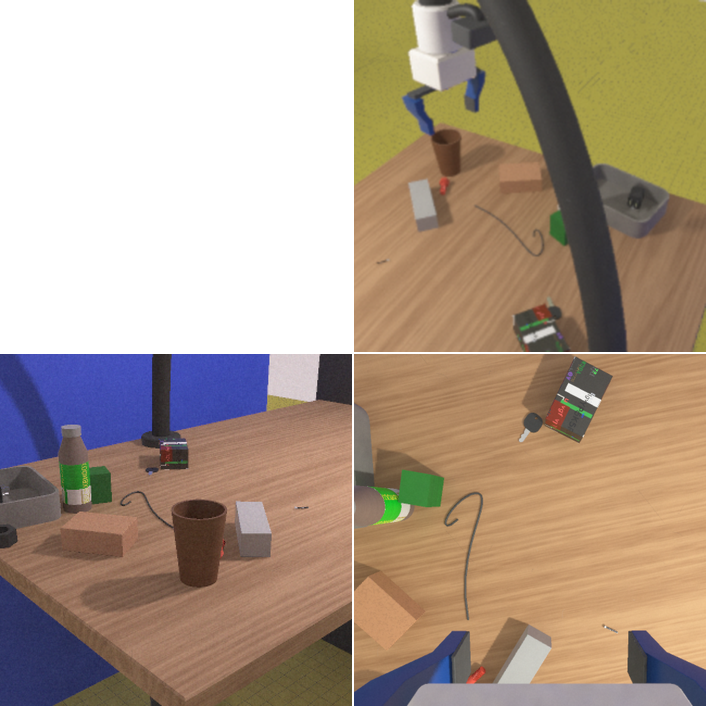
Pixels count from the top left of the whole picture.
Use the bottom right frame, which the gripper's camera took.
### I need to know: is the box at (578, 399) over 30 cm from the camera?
yes

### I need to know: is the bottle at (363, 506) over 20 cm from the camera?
yes

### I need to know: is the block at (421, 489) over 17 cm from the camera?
yes

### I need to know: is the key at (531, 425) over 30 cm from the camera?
yes

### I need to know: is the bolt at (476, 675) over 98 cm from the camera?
no

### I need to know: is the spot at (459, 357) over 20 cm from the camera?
yes

